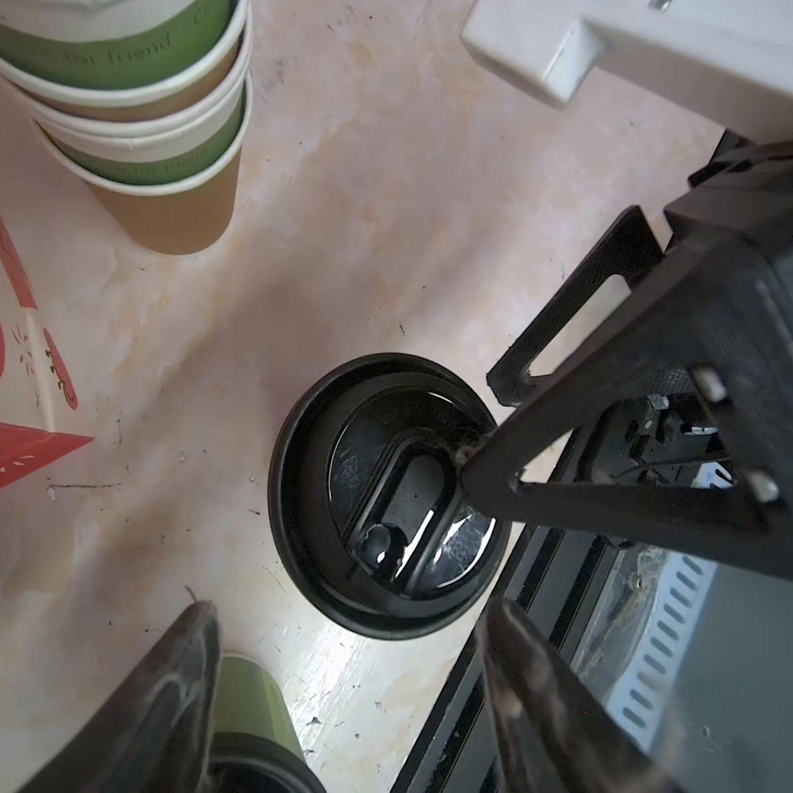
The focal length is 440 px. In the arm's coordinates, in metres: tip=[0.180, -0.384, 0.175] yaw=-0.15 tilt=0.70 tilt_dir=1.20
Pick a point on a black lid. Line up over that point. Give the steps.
Black lid: at (390, 552)
Where the gripper would land: (316, 587)
Gap right in the image ≈ 0.022 m
Gap up in the image ≈ 0.009 m
Image right, in the arm's axes = (cos(yaw), sin(yaw)) = (cos(-0.15), sin(-0.15)) = (0.989, -0.149)
Image up, in the arm's axes = (-sin(yaw), cos(yaw)) = (0.149, 0.989)
Move = gap right × image right + gap up × image up = 0.022 × (0.989, -0.149) + 0.009 × (0.149, 0.989) = (0.023, 0.006) m
New position = tip + move = (0.180, -0.384) + (0.023, 0.006) = (0.203, -0.378) m
Length of the move = √(0.023² + 0.006²) = 0.024 m
Already lined up (within 0.02 m)? 0.024 ≥ 0.02, so no
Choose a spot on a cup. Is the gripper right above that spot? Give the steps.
Cup: at (143, 100)
Where the gripper would land: (316, 587)
Gap right in the image ≈ -0.054 m
Gap up in the image ≈ 0.131 m
Image right, in the arm's axes = (cos(yaw), sin(yaw)) = (cos(-0.15), sin(-0.15)) = (0.989, -0.149)
Image up, in the arm's axes = (-sin(yaw), cos(yaw)) = (0.149, 0.989)
Move = gap right × image right + gap up × image up = -0.054 × (0.989, -0.149) + 0.131 × (0.149, 0.989) = (-0.034, 0.138) m
New position = tip + move = (0.180, -0.384) + (-0.034, 0.138) = (0.146, -0.246) m
Length of the move = √((-0.034)² + 0.138²) = 0.142 m
Lined up (within 0.02 m)? 0.142 ≥ 0.02, so no
